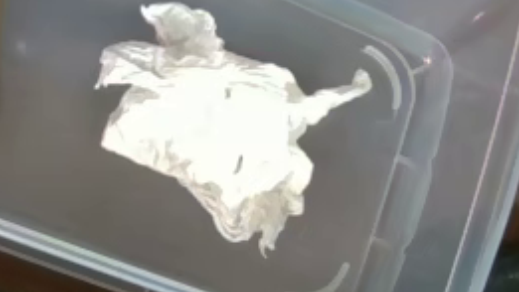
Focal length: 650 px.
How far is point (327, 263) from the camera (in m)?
0.344
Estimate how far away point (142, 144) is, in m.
0.311
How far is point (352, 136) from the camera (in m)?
0.356
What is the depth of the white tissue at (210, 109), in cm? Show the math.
Real size ~ 11.2 cm
Opposite edges: (103, 51), (313, 165)
Size in pixels = sqrt((313 - 103)**2 + (165 - 51)**2) = 239 px
Depth = focal length * real size / size in pixels = 650 * 11.2 / 239 = 30.5 cm
